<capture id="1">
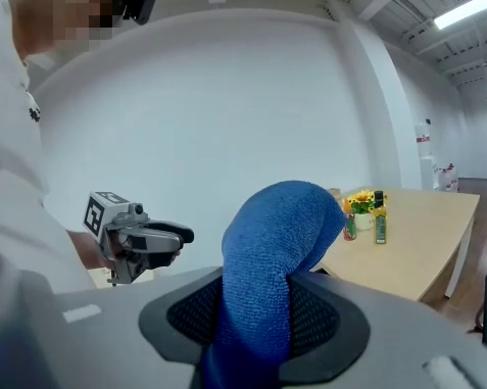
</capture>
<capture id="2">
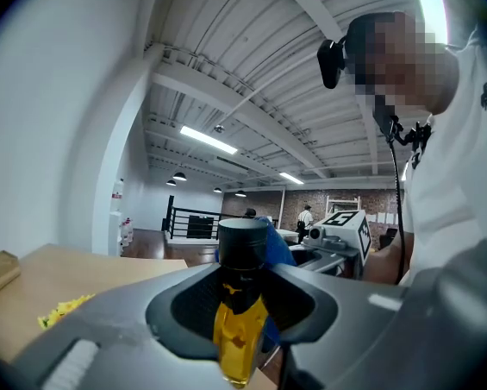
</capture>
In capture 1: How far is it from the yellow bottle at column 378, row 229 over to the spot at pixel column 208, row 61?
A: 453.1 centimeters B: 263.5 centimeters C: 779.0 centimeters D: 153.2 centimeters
D
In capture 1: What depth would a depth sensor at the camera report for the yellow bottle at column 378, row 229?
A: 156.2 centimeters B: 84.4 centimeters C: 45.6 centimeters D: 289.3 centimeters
C
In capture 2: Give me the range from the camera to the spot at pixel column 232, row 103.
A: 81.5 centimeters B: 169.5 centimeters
B
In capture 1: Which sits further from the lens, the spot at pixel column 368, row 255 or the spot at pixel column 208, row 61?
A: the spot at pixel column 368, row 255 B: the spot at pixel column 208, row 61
B
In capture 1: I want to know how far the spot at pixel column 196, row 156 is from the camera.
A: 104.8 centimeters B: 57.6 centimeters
A
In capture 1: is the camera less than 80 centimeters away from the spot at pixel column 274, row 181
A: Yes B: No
B
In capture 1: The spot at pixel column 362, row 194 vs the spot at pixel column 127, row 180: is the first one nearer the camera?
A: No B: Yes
B
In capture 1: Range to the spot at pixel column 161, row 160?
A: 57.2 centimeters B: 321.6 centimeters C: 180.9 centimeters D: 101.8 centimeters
D
